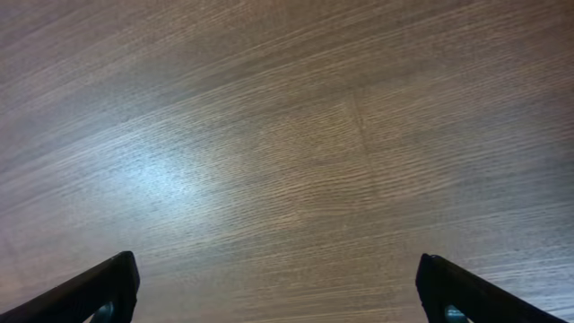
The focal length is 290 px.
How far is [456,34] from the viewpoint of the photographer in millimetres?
239

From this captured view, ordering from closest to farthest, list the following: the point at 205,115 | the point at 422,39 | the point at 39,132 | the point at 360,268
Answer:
the point at 422,39 → the point at 360,268 → the point at 205,115 → the point at 39,132

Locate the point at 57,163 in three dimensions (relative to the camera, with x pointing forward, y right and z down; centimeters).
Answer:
(33.3, -26.1, 0.4)

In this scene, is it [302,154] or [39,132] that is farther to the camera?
[39,132]

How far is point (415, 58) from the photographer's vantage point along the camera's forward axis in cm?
24.7

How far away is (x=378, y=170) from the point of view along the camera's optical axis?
0.259m

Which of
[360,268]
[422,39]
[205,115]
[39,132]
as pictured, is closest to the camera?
[422,39]

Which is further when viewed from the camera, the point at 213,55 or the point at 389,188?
the point at 213,55

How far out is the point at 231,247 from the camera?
0.961 ft

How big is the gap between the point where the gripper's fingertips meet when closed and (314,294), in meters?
0.208

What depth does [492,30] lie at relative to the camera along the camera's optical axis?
234 millimetres

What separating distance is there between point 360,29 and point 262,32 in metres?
0.090

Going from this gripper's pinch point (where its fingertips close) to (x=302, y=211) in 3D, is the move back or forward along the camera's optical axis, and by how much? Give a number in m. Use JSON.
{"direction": "forward", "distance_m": 0.181}

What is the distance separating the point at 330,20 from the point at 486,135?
0.544 feet

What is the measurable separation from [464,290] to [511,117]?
0.224 m

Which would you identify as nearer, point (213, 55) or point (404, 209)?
point (404, 209)

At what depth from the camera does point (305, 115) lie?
27.0 cm

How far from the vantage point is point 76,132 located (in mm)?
325

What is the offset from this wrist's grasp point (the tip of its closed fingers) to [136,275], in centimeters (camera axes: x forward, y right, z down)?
(0.1, -4.9, 0.3)

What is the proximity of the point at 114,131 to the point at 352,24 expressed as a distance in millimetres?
267

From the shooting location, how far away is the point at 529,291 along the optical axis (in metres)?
0.239

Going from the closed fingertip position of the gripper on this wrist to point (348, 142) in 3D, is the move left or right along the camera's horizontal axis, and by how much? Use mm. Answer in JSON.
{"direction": "right", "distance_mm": 58}

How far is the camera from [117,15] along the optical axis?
0.305 m

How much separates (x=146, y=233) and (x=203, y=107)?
150 millimetres

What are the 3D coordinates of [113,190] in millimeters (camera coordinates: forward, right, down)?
(319, -188, 33)

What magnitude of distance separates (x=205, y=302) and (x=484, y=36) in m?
0.357

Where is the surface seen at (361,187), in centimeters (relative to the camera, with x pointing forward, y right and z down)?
(26.3, 7.0, 2.5)
